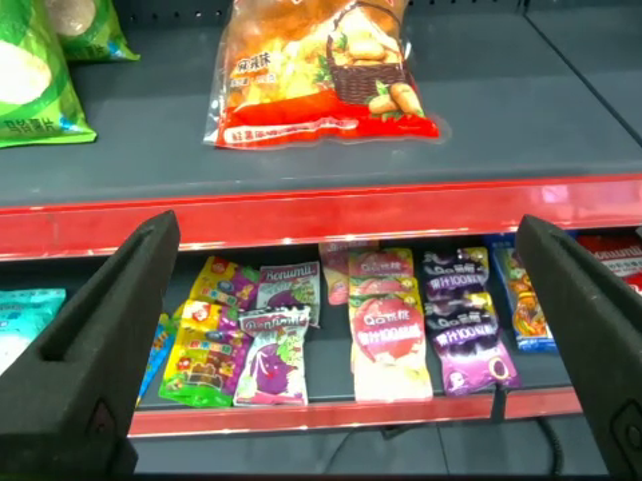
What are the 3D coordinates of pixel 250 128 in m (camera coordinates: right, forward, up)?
(-0.056, 0.351, 0.089)

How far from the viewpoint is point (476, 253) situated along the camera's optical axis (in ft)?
2.55

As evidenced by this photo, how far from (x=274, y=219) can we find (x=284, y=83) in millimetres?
107

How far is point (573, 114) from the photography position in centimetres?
38.3

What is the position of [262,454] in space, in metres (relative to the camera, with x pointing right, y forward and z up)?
(-0.128, 0.947, -0.469)

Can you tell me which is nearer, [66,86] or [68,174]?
[68,174]

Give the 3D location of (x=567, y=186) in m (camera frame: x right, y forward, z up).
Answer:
(0.184, 0.330, 0.040)

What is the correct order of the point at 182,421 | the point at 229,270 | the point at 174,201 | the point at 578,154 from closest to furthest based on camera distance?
the point at 174,201 → the point at 578,154 → the point at 182,421 → the point at 229,270

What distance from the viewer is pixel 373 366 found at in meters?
0.65

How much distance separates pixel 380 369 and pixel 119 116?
18.95 inches

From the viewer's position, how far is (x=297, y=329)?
0.68 meters

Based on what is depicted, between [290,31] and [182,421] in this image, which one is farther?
[182,421]

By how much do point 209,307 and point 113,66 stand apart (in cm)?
39.0

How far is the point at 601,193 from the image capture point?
33.4cm

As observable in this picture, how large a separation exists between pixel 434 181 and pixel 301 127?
112mm

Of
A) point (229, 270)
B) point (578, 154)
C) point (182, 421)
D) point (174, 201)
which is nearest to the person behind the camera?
point (174, 201)

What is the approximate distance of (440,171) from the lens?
0.33 meters

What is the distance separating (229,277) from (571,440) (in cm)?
83.4

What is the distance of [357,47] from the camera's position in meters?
0.33

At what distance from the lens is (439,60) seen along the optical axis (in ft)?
1.49

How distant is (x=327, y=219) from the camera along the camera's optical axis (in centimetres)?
32.5

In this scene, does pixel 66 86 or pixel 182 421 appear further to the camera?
pixel 182 421

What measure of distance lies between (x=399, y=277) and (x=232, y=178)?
0.47 meters
